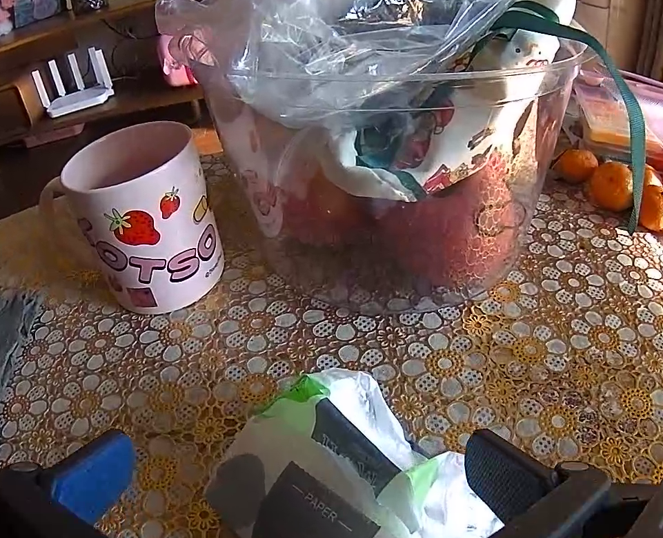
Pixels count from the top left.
pixel of the pink strawberry mug: (x=143, y=215)
range delta pixel (x=503, y=183) minus pixel (x=364, y=516): 11 centimeters
point-to-point distance pixel (x=145, y=94)–pixel (x=309, y=83): 148 centimeters
